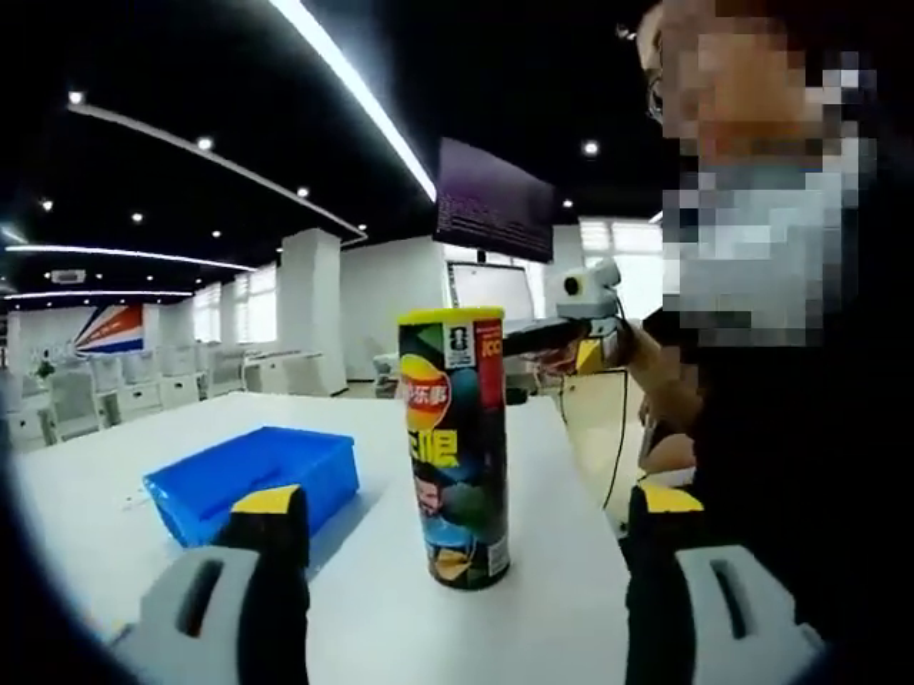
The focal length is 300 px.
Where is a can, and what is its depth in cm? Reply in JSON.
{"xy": [452, 367], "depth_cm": 16.1}
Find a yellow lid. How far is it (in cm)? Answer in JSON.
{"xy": [459, 314], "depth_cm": 16.0}
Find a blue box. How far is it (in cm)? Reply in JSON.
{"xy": [277, 457], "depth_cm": 35.3}
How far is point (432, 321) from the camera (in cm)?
15.9
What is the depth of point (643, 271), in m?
3.982
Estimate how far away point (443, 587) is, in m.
0.182
